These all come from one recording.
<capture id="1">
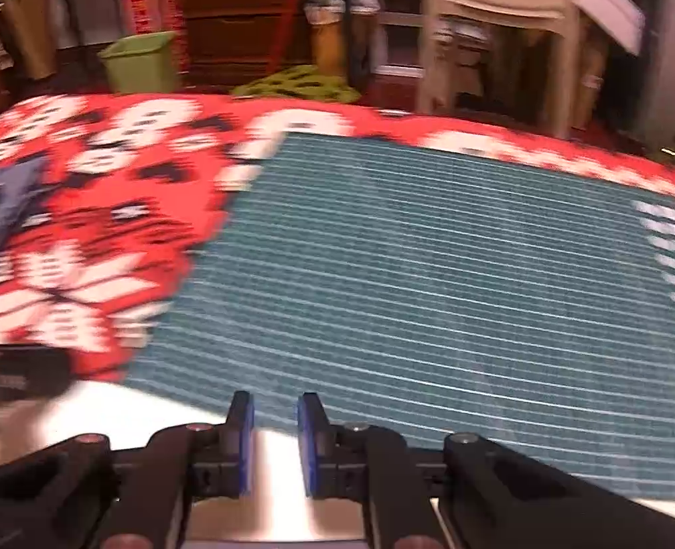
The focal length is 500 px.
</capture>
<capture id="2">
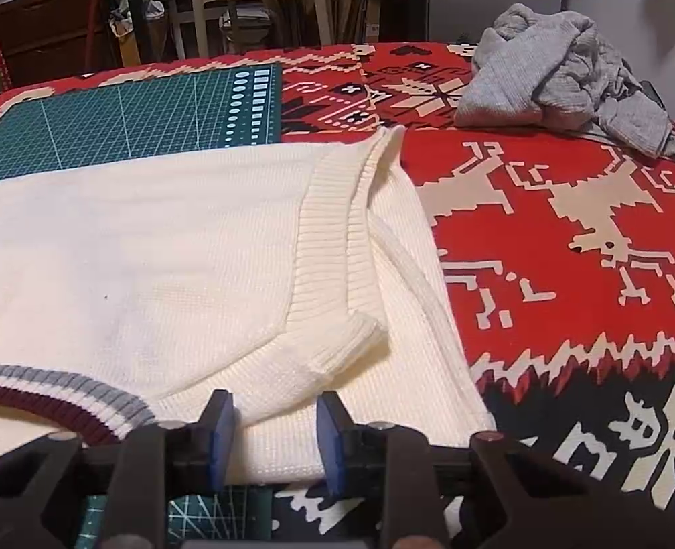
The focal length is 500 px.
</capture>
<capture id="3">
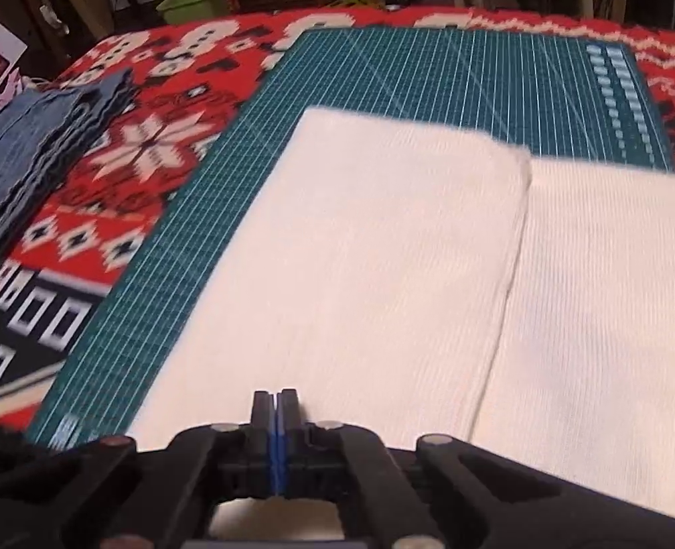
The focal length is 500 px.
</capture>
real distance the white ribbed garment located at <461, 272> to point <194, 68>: 36 centimeters
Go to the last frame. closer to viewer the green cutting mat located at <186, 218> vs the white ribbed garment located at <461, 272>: the white ribbed garment
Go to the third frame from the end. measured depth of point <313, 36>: 151 centimeters
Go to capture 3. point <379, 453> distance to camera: 9 centimeters
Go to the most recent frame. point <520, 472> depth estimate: 8 centimeters
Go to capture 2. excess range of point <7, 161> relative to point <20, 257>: 12 centimeters
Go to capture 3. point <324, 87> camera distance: 35 centimeters
